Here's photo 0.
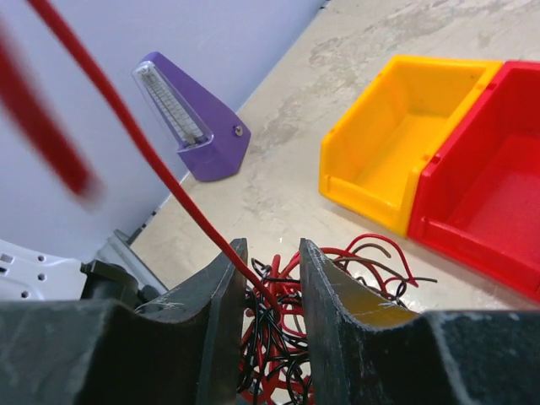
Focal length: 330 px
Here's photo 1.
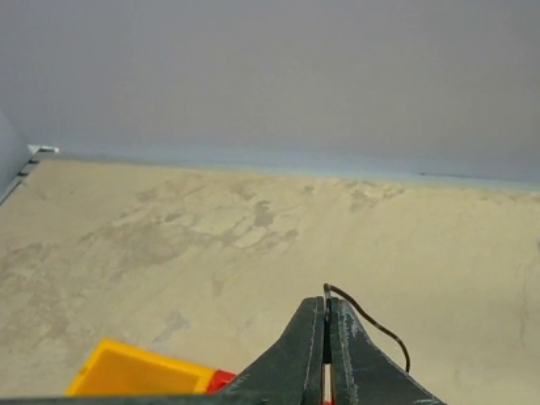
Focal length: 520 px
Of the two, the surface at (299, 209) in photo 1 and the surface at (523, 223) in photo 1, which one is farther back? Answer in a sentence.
Ranking the surface at (299, 209) in photo 1 and the surface at (523, 223) in photo 1 by depth, the farther comes out as the surface at (299, 209) in photo 1.
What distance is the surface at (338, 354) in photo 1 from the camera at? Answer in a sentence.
From where the picture was taken, the surface at (338, 354) in photo 1 is about 0.098 metres away.
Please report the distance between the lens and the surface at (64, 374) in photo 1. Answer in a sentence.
The surface at (64, 374) in photo 1 has a depth from the camera of 0.557 metres.
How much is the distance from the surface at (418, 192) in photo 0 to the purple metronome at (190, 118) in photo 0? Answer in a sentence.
Between the surface at (418, 192) in photo 0 and the purple metronome at (190, 118) in photo 0, the distance is 0.353 metres.
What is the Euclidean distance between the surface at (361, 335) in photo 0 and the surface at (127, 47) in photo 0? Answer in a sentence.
A string stretched from the surface at (361, 335) in photo 0 to the surface at (127, 47) in photo 0 would measure 0.642 metres.
